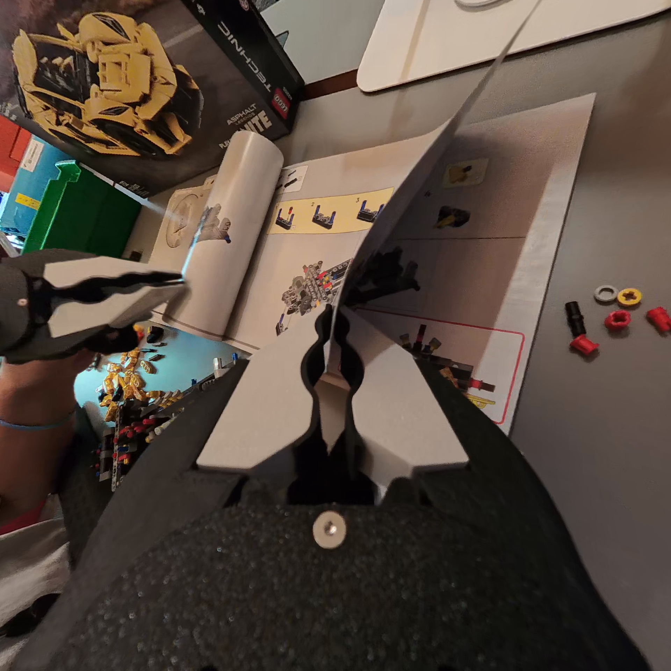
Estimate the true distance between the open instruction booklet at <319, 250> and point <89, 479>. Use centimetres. 40.1
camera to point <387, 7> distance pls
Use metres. 0.259
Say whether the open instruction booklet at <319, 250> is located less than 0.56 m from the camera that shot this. Yes
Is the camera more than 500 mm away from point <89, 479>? No
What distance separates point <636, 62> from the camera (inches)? 5.7
